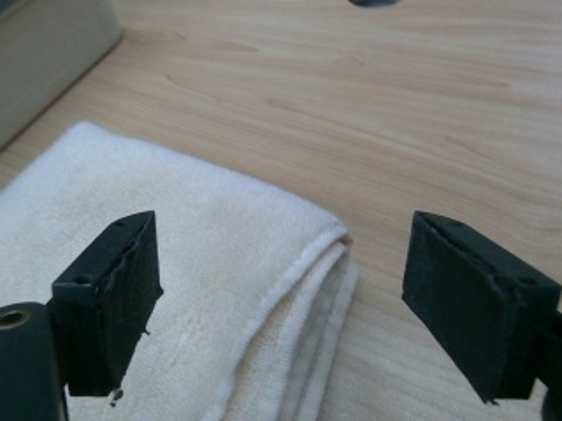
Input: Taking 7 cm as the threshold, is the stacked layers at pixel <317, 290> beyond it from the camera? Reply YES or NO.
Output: YES.
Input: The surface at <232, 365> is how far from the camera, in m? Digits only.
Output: 0.122
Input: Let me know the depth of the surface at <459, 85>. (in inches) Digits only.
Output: 10.1
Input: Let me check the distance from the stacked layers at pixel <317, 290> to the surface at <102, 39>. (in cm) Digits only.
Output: 29.9
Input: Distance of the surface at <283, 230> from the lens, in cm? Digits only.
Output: 14.0
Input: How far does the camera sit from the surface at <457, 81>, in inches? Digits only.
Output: 10.1
